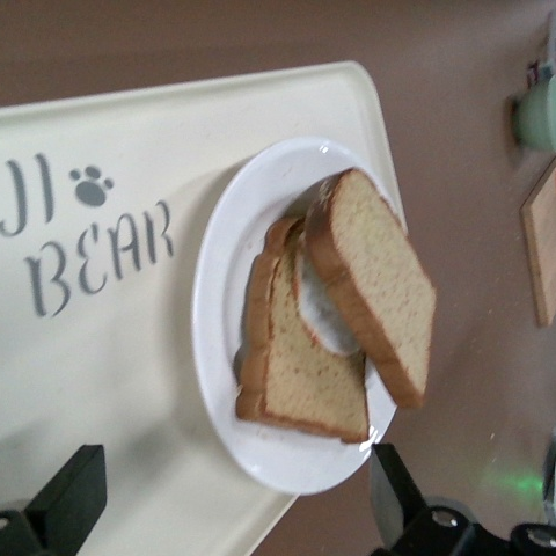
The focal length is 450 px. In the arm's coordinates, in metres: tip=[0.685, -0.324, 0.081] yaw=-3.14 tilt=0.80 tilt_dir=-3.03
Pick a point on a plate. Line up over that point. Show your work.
Plate: at (293, 462)
Where the gripper would land: (126, 408)
Error right in the image ≈ 0.099 m
Error up in the image ≈ -0.051 m
Image right, in the arm's axes = (cos(yaw), sin(yaw)) = (cos(-3.14), sin(-3.14)) = (-1.000, -0.002)
Image up, in the arm's axes = (-sin(yaw), cos(yaw)) = (0.002, -1.000)
Move = error right · image right + error up · image up = 0.099 · (-1.000, -0.002) + (-0.051) · (0.002, -1.000) = (-0.099, 0.051) m
Goal = tip + move = (0.685, -0.324) + (-0.099, 0.051) = (0.586, -0.273) m
Length of the move = √((-0.099)² + 0.051²) = 0.111 m
Already lined up (within 0.02 m)? 0.111 ≥ 0.02, so no
